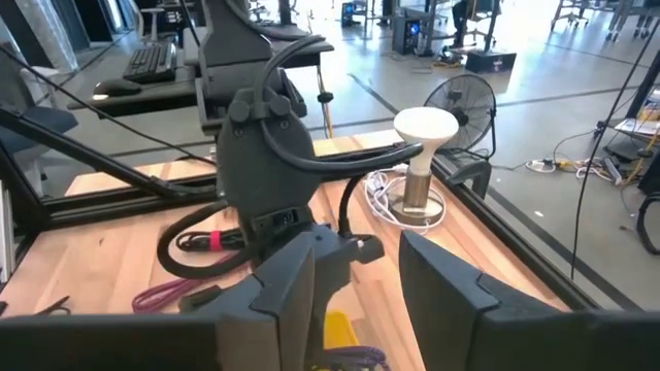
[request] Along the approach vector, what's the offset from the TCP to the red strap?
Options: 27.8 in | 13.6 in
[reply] 13.6 in
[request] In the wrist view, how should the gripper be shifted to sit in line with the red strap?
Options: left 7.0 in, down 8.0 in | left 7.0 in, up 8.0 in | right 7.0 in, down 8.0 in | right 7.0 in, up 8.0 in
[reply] left 7.0 in, down 8.0 in
